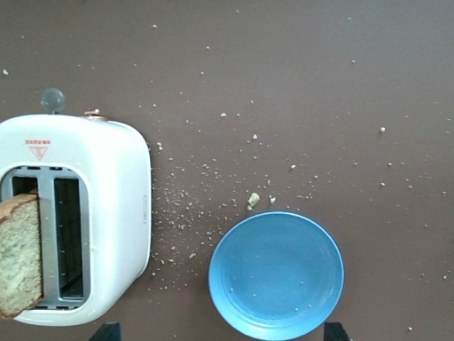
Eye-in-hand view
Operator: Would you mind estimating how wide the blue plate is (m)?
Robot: 0.195 metres
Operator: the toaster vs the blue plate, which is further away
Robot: the blue plate
